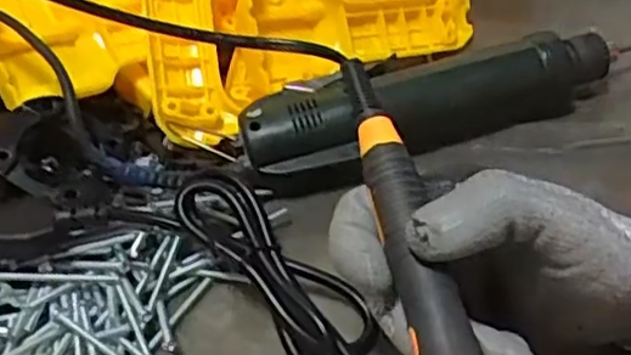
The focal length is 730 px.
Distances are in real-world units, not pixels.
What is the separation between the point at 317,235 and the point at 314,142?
49 mm

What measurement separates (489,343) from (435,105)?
183mm

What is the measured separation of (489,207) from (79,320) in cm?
20.6

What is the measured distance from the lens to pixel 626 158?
0.38 meters

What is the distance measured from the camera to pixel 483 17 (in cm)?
49.9

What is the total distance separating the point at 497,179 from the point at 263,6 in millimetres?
244

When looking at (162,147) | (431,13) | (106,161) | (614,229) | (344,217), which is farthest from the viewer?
(431,13)

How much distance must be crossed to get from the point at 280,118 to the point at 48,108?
0.11 metres

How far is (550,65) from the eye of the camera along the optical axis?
39.6cm

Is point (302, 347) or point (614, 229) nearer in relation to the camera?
point (614, 229)

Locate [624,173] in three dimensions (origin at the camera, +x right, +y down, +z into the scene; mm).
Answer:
(162, -3, 368)

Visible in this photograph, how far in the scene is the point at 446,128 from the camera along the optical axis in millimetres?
404

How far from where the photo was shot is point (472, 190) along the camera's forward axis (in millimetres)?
228

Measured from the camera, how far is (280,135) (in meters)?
0.38

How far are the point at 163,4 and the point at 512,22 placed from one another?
0.23m

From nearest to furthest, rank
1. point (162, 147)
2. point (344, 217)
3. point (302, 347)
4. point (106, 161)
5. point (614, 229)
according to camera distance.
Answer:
point (614, 229) → point (344, 217) → point (302, 347) → point (106, 161) → point (162, 147)

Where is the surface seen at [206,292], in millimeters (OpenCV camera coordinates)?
(-53, 56, 364)

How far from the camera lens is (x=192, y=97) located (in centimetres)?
42.4

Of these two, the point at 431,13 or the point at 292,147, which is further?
the point at 431,13

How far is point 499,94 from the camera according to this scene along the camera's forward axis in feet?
1.31

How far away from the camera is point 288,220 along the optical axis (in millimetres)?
386

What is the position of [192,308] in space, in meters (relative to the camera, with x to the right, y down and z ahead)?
(-0.058, 0.063, 0.359)
